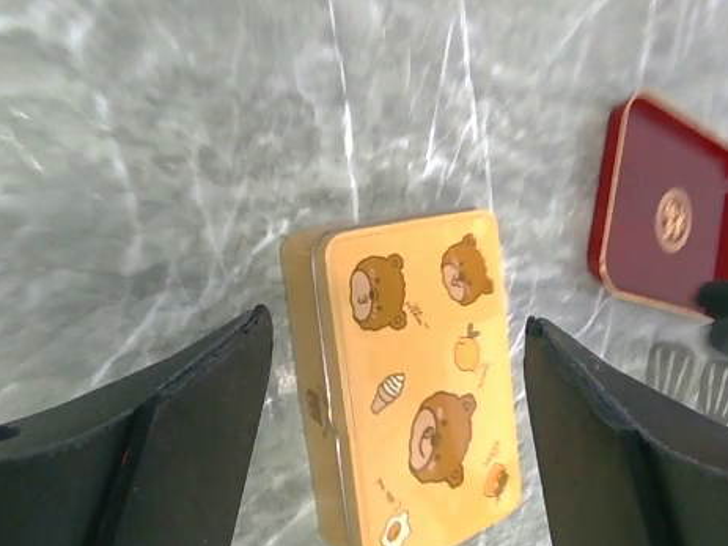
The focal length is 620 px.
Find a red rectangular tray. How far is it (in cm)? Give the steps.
Location: (676, 206)
Edge pixels: (662, 308), (690, 119)
Size in pixels = √((690 - 662)² + (308 - 119)²) = 191 px
True size ≈ 17.0 cm
Depth = focal length × true size / size in pixels = 620 × 17.0 / 191 = 55.2 cm
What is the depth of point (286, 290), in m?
0.339
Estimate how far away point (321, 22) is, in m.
0.347
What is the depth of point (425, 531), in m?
0.338
